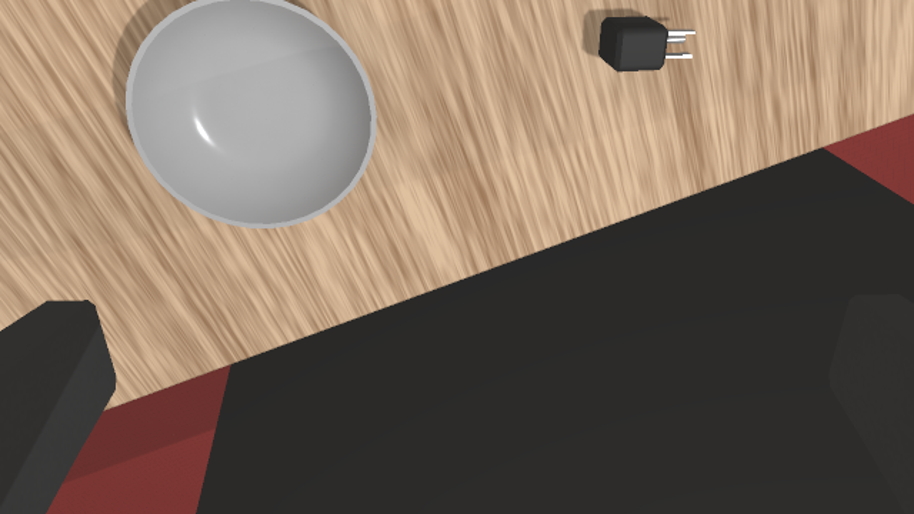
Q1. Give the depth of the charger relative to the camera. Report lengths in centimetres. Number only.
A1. 38.1

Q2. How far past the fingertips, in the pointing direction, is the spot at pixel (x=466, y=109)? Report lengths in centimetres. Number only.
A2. 32.5

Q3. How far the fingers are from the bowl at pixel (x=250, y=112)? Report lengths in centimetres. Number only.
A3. 33.2

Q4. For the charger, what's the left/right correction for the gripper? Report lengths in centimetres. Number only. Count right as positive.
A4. 9.2

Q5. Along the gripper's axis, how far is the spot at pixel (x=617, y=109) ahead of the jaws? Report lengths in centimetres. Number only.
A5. 33.8

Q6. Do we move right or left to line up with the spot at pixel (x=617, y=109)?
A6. right

